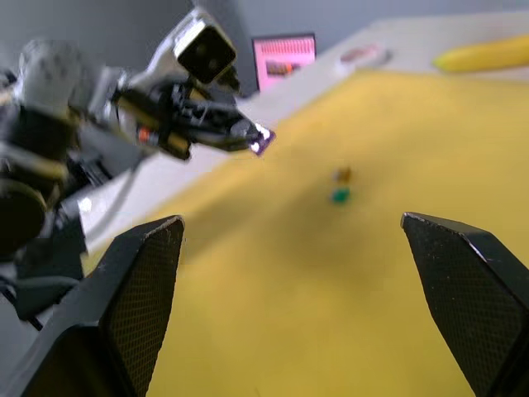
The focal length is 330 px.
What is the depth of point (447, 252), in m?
0.08
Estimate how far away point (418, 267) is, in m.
0.10
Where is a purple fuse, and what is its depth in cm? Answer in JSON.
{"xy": [259, 145], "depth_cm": 22.9}
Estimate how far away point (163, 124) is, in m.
0.25
